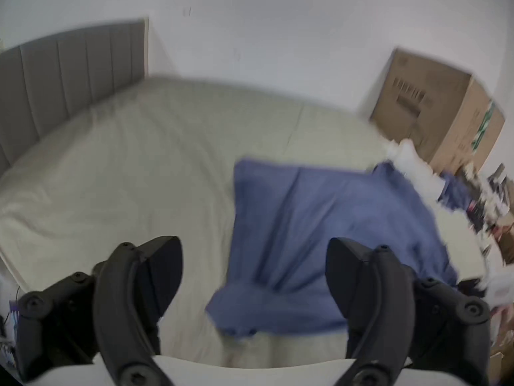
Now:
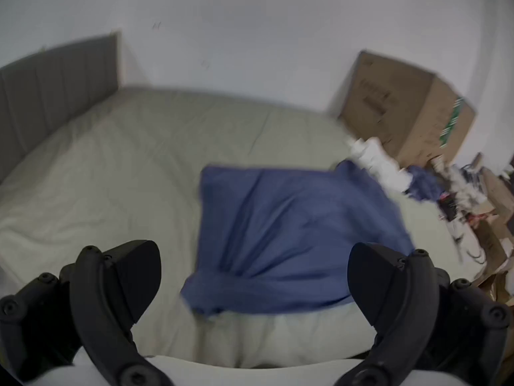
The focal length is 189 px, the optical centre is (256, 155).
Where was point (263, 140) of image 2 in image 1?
[298, 136]
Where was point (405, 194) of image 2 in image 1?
[438, 201]
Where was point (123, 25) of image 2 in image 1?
[150, 11]
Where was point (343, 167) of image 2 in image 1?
[381, 169]
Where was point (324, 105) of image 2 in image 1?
[355, 105]
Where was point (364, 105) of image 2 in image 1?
[397, 106]
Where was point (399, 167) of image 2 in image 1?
[433, 172]
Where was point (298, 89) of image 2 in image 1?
[330, 86]
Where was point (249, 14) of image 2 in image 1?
[282, 7]
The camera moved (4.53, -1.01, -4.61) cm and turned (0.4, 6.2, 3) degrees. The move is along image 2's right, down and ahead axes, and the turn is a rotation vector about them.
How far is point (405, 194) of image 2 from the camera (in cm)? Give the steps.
Match in image 1: (438, 201)
Lens distortion: too large to triangulate
Depth ≈ 59.8 cm
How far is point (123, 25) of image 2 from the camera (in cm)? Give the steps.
Match in image 1: (150, 11)
Lens distortion: too large to triangulate
Depth ≈ 79.1 cm
